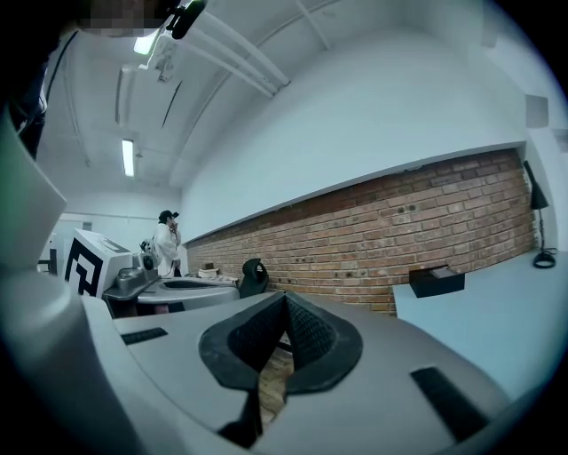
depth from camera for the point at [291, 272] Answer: about 111 cm
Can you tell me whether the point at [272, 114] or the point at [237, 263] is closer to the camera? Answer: the point at [272, 114]
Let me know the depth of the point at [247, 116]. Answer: about 145 cm
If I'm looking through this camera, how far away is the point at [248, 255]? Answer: about 148 cm
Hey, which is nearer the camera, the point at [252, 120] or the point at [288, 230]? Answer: the point at [288, 230]
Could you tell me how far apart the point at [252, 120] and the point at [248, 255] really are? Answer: about 164 cm
